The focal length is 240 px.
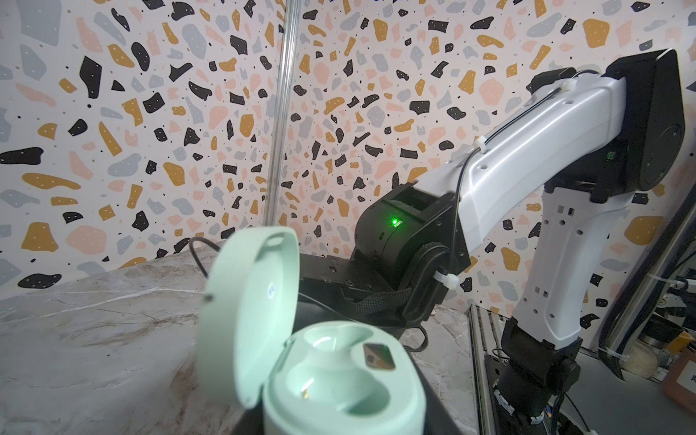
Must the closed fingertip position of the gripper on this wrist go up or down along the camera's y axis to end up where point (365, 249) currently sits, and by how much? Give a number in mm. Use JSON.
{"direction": "up", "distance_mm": 34}

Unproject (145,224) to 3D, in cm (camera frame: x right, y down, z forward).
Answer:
(-45.9, -1.1, 56.3)

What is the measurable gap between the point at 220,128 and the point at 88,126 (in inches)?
10.69

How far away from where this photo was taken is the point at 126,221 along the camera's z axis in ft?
1.733

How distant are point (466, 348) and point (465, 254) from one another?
438mm

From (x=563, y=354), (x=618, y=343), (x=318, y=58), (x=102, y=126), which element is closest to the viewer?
(x=563, y=354)

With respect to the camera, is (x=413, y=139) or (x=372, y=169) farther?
(x=372, y=169)

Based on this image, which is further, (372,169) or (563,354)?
(372,169)

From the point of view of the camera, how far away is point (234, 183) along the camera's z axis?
757mm

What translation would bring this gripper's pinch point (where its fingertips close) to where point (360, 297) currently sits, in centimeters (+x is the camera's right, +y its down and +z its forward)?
(1.3, -0.5, 7.9)

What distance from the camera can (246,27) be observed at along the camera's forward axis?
0.641m

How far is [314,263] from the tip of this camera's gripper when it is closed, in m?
0.094

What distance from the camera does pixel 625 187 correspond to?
0.240m

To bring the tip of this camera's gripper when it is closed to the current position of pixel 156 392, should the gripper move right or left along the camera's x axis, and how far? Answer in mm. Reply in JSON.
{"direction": "left", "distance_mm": 235}

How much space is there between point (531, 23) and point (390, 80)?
1.106 feet

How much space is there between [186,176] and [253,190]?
0.235 meters

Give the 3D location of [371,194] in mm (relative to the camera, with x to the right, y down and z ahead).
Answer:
(89, -104, 781)

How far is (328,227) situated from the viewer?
85.6 centimetres

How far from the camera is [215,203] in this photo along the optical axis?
71.7 centimetres

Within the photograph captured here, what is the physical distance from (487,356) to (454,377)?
116mm

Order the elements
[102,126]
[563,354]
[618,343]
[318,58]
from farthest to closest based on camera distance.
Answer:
[318,58], [618,343], [102,126], [563,354]

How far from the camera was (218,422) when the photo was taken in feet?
0.926

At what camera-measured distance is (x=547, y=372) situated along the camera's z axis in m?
0.340

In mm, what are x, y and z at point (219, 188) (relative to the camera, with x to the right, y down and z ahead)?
(-364, -113, 711)

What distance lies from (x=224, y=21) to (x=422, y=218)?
0.710 m

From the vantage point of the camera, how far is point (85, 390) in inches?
11.34

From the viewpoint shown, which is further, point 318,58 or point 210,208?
point 318,58
